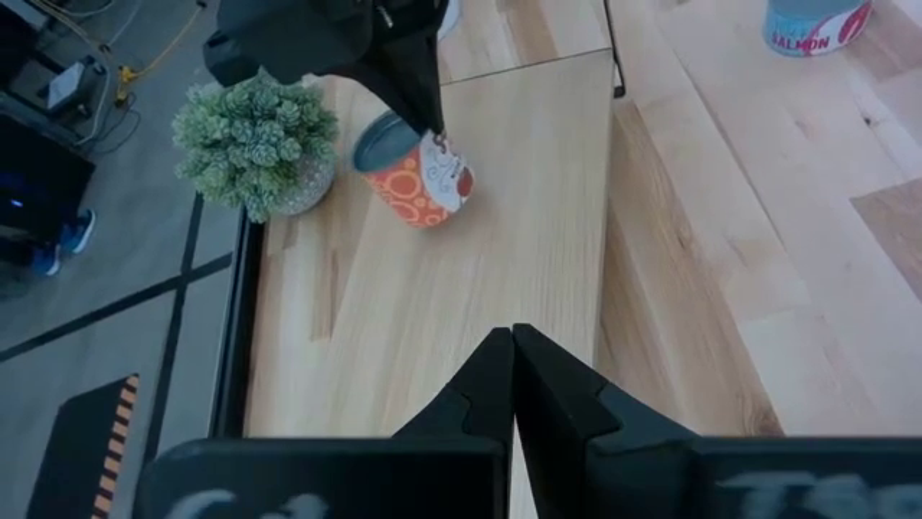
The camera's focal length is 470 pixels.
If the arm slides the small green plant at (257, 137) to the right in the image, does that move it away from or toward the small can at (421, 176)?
toward

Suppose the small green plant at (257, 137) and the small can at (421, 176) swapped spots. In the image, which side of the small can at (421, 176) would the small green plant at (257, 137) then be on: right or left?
right

